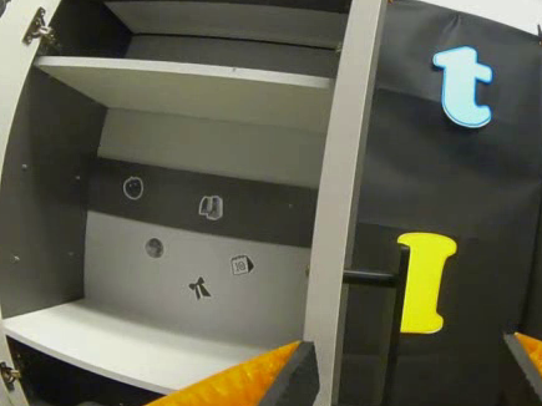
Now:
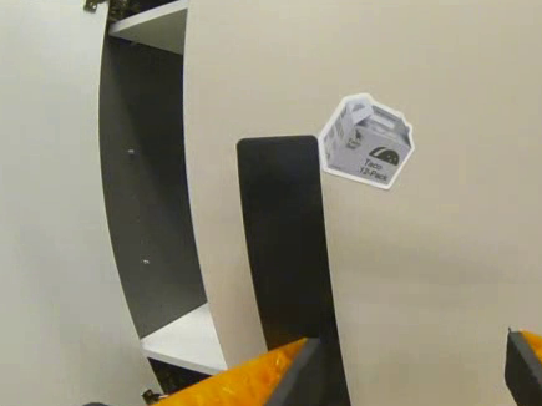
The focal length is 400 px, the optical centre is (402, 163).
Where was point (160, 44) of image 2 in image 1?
[74, 84]
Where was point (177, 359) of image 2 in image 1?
[27, 342]
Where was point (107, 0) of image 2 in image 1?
[41, 36]
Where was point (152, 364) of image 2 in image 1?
[9, 342]
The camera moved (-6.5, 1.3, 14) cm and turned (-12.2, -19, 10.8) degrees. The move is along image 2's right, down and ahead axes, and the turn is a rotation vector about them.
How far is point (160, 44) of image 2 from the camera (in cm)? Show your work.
In image 1: (74, 84)
Lens distortion: too large to triangulate
Depth by eye ~ 46.3 cm
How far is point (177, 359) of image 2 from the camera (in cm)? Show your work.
In image 1: (27, 342)
Lens distortion: too large to triangulate
Depth by eye ~ 36.9 cm
